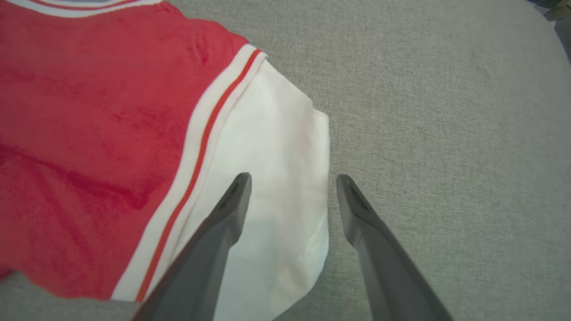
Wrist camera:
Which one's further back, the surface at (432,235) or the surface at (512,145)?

The surface at (512,145)

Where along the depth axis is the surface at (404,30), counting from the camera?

~17.7 cm

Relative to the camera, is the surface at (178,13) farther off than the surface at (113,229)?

Yes

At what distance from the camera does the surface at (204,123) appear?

~12.5 cm

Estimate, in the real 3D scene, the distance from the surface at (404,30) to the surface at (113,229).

~24.4 cm

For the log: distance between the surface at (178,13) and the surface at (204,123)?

~8.4 cm

